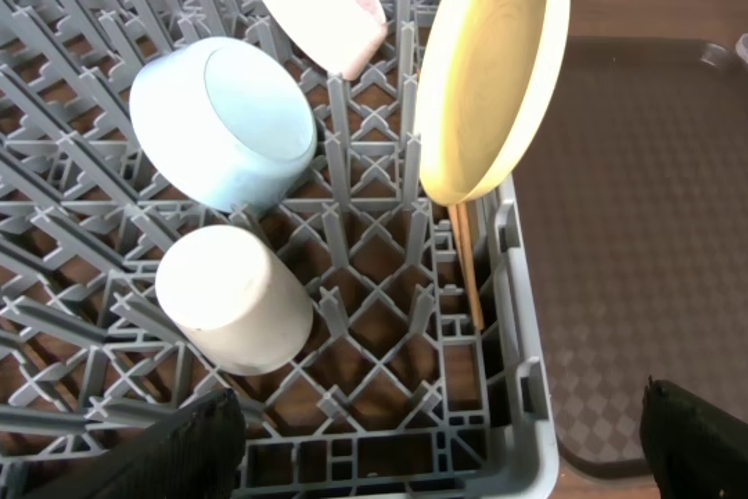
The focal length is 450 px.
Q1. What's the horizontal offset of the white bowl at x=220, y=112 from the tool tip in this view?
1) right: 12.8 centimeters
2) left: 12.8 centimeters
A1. 2

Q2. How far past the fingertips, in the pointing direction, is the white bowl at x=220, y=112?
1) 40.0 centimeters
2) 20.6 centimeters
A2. 2

